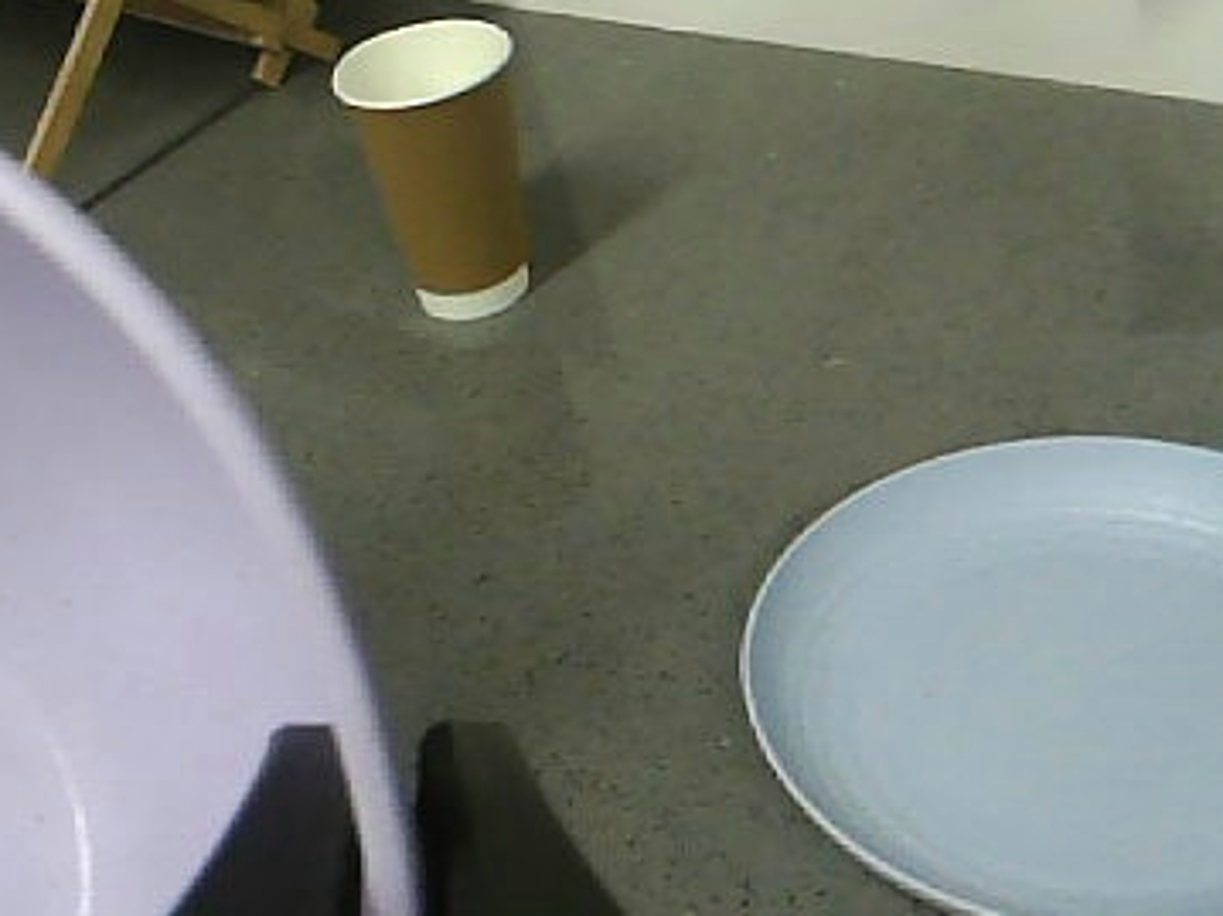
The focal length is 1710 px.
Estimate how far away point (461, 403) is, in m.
0.790
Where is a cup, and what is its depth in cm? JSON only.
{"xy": [424, 90], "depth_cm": 82.5}
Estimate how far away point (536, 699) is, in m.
0.622
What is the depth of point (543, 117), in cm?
100.9
